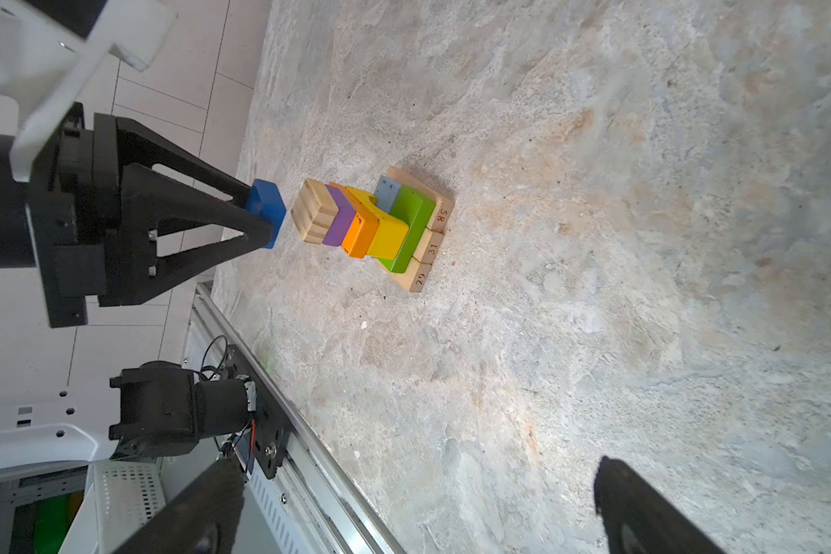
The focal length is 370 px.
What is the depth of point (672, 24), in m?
0.202
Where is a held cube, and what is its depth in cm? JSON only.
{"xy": [268, 208], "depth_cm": 23.3}
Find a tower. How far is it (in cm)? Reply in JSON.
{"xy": [363, 224], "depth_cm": 26.0}
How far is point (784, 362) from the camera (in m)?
0.161
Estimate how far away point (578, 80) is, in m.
0.237
